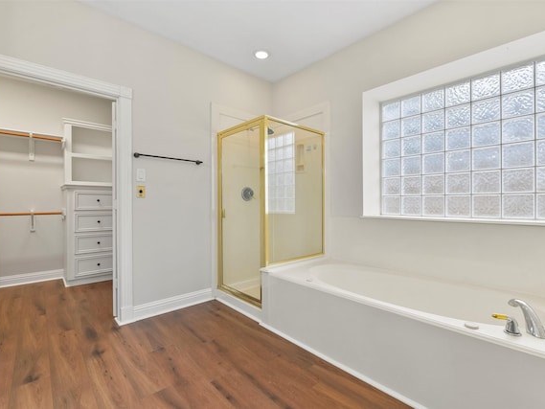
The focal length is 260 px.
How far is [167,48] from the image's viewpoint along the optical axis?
8.14ft

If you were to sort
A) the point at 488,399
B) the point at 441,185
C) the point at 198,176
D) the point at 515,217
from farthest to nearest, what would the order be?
the point at 198,176
the point at 441,185
the point at 515,217
the point at 488,399

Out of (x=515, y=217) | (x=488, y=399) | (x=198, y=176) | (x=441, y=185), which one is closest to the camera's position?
(x=488, y=399)

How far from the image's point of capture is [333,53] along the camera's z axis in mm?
2629

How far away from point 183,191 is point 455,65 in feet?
8.18

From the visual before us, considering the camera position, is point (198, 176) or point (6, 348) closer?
point (6, 348)

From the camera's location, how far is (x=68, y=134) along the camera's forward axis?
10.8 ft

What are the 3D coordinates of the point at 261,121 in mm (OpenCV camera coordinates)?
(-93, -760, 2381)

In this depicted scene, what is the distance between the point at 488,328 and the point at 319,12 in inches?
93.8

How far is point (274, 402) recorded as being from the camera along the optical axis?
1.33 metres

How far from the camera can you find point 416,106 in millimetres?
2303

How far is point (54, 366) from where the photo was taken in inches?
64.8

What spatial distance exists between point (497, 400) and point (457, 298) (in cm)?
86

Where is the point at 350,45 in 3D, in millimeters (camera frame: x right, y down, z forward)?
(755, -1541, 2504)

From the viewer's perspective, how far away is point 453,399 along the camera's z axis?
1143 millimetres

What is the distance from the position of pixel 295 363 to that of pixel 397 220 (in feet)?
4.51

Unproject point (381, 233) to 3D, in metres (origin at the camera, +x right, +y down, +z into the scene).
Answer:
(0.98, 0.26, 2.30)

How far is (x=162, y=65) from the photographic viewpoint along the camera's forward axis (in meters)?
2.46

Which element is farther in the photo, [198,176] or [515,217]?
[198,176]

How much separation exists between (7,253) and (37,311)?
1321mm

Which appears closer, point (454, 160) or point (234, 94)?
point (454, 160)

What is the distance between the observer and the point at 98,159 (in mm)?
3588

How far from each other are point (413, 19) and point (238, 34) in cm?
149
